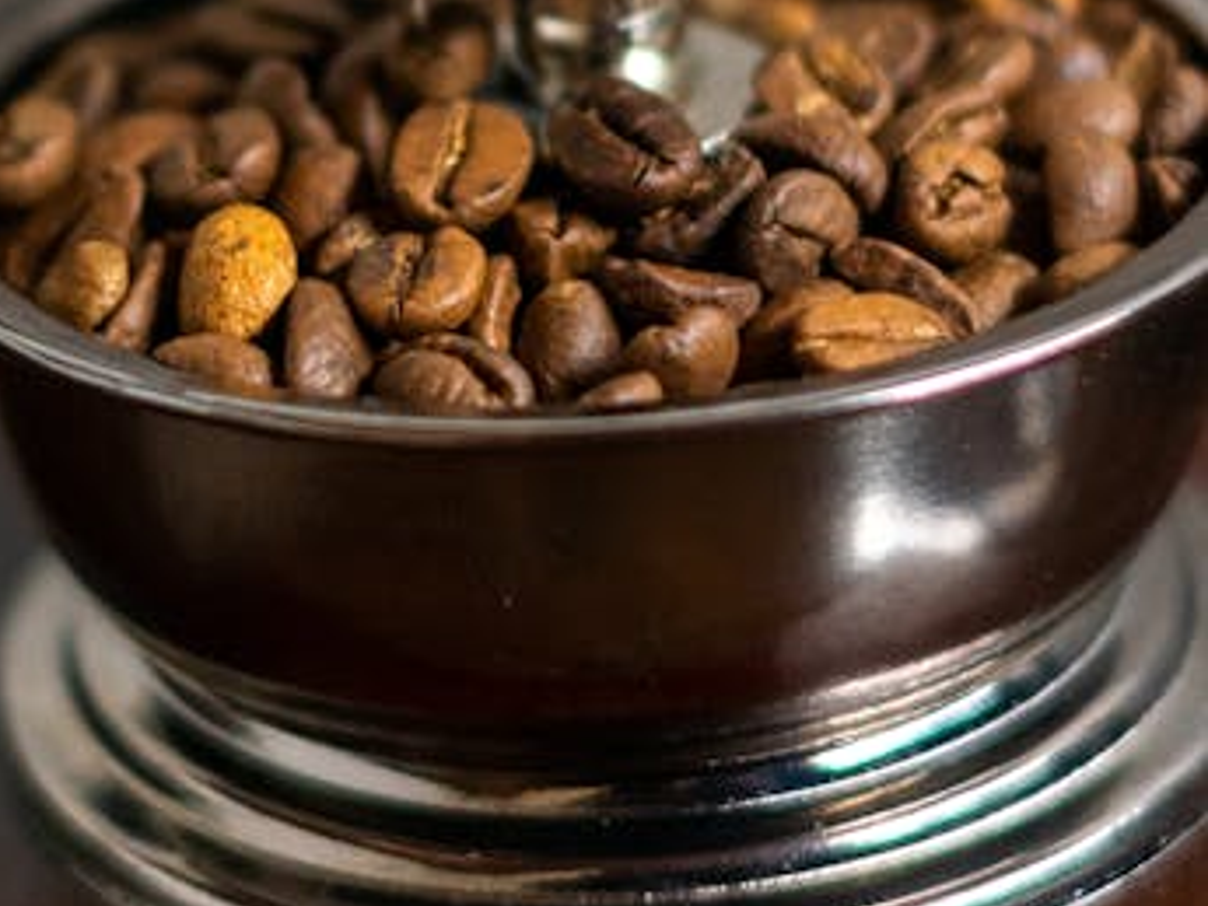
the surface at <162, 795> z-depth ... 38cm.
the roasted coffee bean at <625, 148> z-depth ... 36cm.
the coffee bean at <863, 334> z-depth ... 35cm.
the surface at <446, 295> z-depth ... 36cm.
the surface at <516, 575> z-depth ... 34cm.
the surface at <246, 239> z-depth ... 36cm.
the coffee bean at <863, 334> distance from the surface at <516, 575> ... 3cm.
